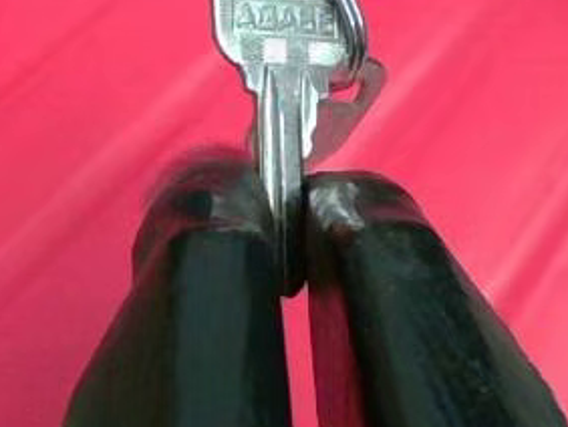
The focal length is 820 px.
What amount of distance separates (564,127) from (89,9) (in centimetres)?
13.8

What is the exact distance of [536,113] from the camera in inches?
8.58

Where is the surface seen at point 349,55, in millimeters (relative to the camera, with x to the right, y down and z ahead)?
(9, -23, 117)

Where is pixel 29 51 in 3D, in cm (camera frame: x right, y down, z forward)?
(-7.3, -4.6, 22.6)

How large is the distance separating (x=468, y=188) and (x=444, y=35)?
0.052 metres

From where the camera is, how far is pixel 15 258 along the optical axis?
0.629 feet

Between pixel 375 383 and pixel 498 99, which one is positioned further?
pixel 498 99

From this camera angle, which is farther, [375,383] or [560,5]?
[560,5]

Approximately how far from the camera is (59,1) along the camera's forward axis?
23.8cm

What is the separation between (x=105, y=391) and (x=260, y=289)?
15 mm

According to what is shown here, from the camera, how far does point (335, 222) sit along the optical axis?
0.265 ft

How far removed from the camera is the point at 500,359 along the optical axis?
0.066m

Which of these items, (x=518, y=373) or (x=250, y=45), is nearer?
(x=518, y=373)

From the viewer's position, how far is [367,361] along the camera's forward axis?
0.214 ft

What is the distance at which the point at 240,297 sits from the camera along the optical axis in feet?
0.216

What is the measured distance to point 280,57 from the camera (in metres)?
0.112

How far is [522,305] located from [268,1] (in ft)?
0.357
